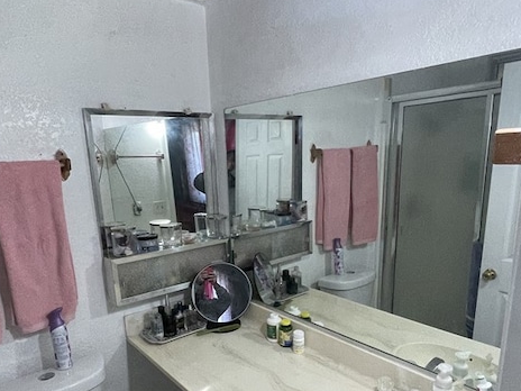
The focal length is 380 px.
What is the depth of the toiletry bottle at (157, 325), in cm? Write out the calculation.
Endpoints: (155, 310), (158, 340)
Actual size ≈ 13.6 cm
Apparent size = √((158 − 155)² + (340 − 310)²) = 30 px
Distance = focal length × actual size / apparent size = 380 × 13.6 / 30 = 172.3 cm
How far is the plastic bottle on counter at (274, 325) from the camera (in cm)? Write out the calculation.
Endpoints: (274, 313), (270, 342)
Actual size ≈ 12.4 cm
Apparent size = √((274 − 270)² + (342 − 313)²) = 29 px
Distance = focal length × actual size / apparent size = 380 × 12.4 / 29 = 162.5 cm
